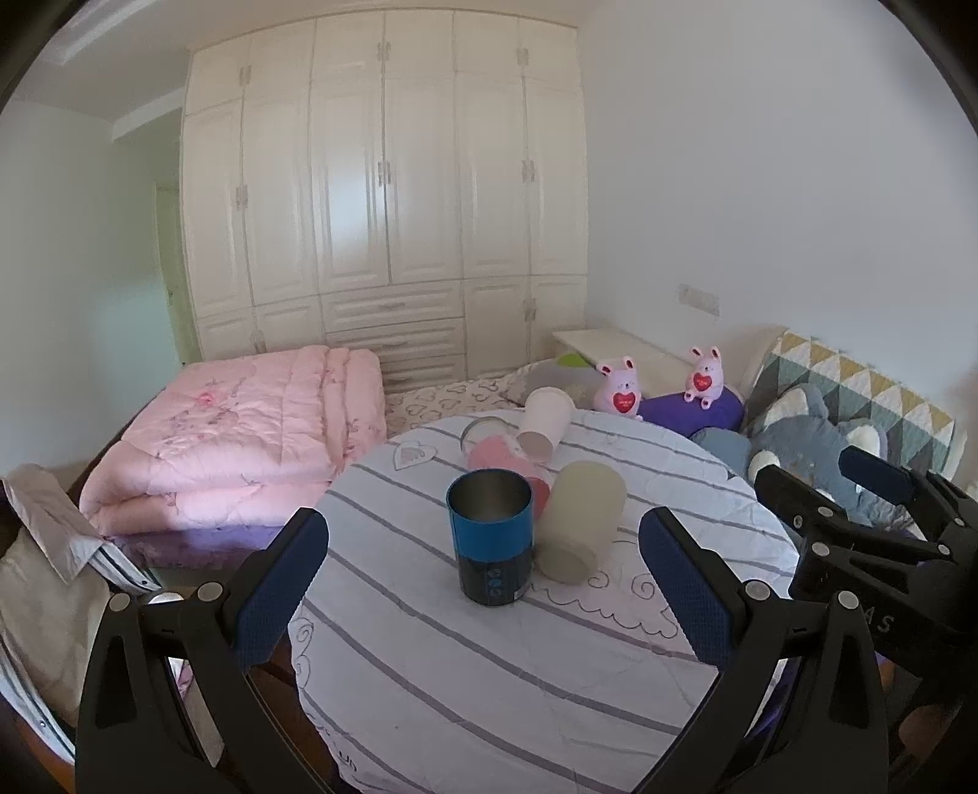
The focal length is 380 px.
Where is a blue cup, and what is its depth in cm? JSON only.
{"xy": [490, 536], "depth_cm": 24.4}
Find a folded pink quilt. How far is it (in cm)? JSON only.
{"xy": [244, 433], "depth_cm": 82.8}
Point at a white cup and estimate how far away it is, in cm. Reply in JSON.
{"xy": [543, 421], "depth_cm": 47.0}
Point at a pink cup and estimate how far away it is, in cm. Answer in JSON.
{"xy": [502, 455], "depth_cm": 38.4}
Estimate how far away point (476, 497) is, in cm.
29.1
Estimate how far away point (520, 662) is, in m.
0.230
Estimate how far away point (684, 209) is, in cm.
124.4
